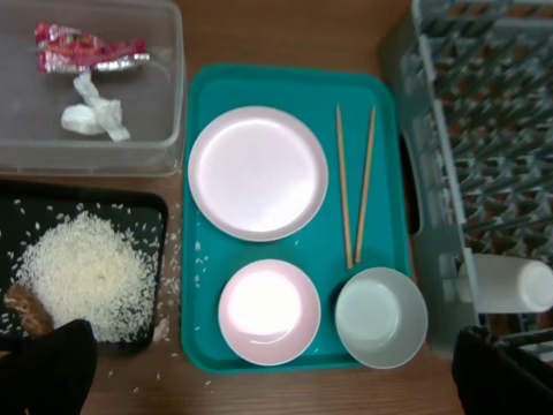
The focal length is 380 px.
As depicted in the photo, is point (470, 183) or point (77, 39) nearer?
point (77, 39)

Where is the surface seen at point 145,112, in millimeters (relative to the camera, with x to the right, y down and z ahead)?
(-178, -129, 509)

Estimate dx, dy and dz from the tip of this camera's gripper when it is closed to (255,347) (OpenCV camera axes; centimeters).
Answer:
(-2.5, 13.2, 34.8)

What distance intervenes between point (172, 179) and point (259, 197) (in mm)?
119

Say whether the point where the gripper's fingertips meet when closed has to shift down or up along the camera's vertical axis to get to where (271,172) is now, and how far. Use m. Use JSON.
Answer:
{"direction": "up", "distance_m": 0.082}

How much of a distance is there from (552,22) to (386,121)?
1.036 ft

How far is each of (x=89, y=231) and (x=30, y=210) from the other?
0.075 m

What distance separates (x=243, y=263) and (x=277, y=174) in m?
0.129

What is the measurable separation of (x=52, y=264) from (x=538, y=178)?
69.6 cm

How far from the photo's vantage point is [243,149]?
515 millimetres

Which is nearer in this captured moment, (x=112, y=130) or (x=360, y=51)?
(x=112, y=130)

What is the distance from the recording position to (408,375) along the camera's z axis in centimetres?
49.3

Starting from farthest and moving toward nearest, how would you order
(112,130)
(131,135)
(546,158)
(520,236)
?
(546,158) > (520,236) > (131,135) > (112,130)

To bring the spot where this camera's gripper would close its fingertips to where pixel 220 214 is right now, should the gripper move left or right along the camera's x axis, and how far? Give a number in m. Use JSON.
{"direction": "left", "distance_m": 0.072}

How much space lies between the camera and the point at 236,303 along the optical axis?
1.496 feet

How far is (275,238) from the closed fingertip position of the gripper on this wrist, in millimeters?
387

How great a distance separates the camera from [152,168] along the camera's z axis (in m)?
0.491

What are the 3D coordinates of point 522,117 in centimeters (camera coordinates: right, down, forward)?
(39.5, -14.5, 59.6)

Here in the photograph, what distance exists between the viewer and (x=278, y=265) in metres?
0.452

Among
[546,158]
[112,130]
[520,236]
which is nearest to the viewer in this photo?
[112,130]

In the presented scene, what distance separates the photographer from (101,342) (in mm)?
440

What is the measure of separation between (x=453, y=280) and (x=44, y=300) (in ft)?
1.616

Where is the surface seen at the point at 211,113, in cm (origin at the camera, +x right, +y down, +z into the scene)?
(-9.1, -13.2, 52.6)

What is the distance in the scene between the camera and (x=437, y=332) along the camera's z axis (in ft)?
1.615

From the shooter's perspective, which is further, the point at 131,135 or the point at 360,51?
the point at 360,51

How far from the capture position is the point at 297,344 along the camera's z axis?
44.4cm

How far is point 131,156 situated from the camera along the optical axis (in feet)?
1.442
